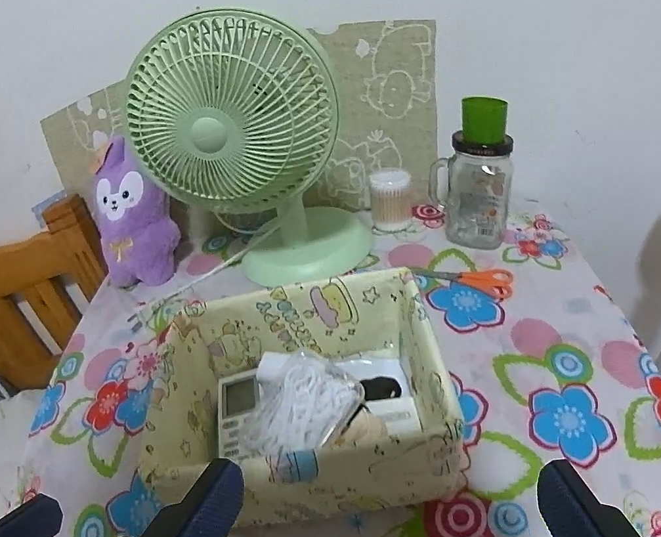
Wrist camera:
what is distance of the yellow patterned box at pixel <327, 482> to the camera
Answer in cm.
20.6cm
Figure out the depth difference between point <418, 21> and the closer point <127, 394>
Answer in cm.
7.1cm
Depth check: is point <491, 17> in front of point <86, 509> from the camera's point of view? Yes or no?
no
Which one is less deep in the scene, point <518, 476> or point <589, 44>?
point <518, 476>
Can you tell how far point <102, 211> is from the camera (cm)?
51.6cm
